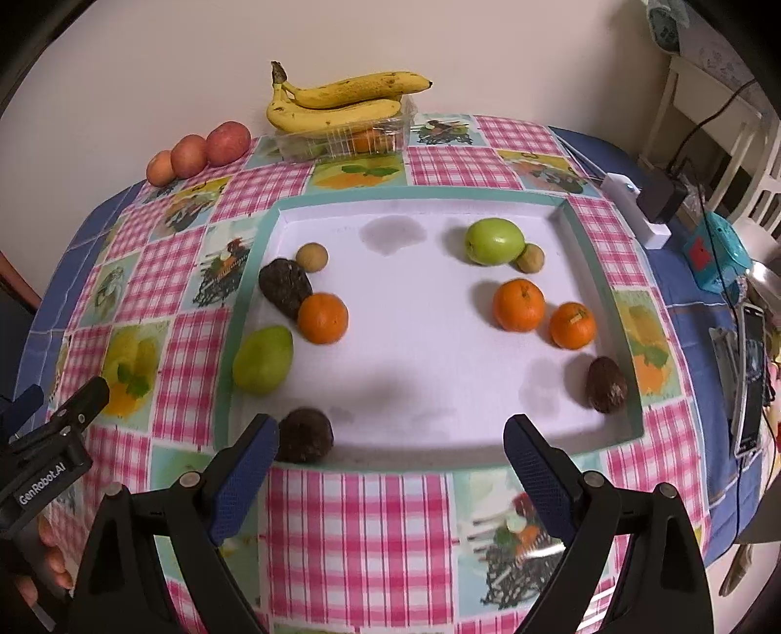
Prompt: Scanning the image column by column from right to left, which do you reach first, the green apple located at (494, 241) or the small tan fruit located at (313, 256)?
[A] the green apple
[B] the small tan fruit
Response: A

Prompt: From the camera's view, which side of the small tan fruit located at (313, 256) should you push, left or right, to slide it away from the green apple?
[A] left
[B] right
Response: B

